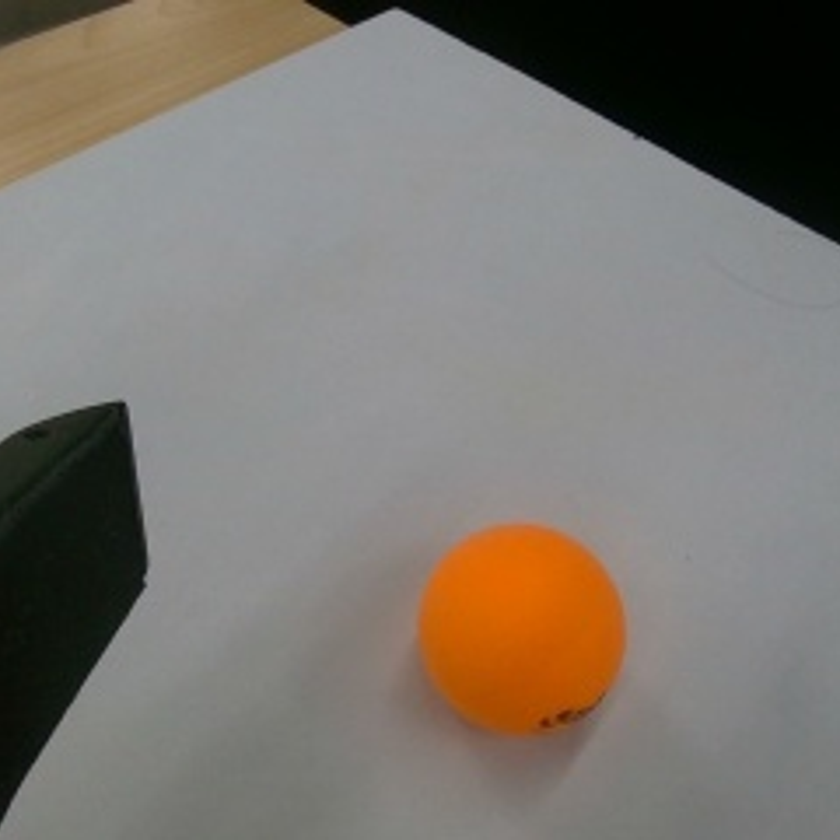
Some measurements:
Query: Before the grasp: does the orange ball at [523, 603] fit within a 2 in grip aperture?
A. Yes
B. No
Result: A
